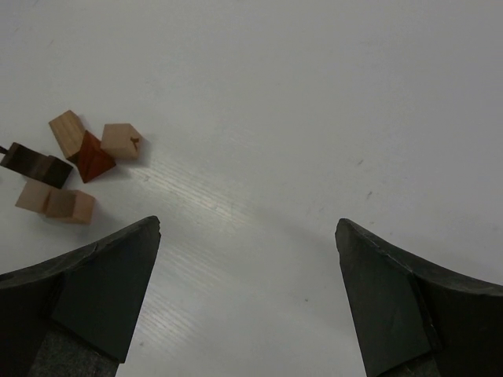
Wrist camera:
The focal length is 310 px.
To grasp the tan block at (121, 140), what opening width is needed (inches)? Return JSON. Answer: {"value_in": 1.5}
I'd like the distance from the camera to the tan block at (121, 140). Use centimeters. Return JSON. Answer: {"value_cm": 32.6}
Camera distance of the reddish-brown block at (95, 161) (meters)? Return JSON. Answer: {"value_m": 0.329}
